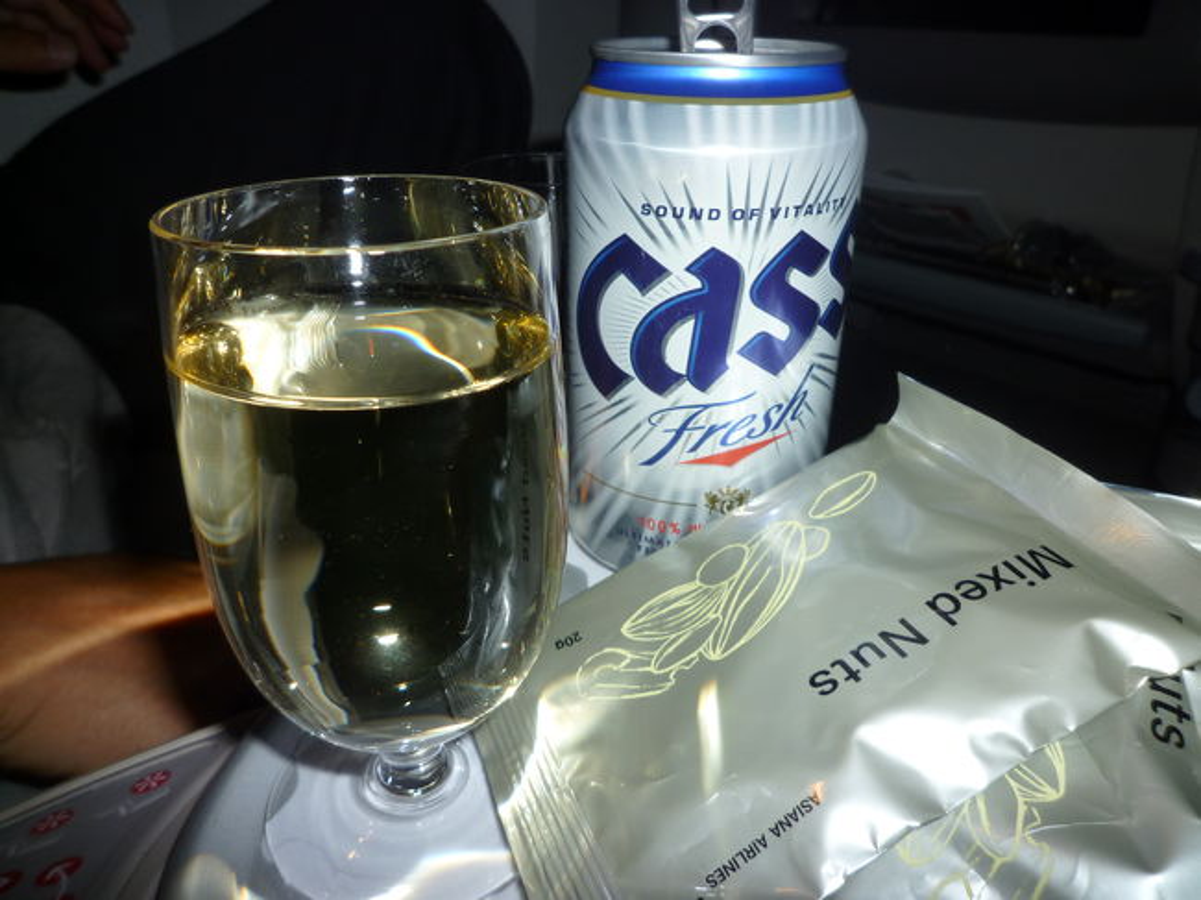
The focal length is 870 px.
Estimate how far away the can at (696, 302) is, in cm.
21.1
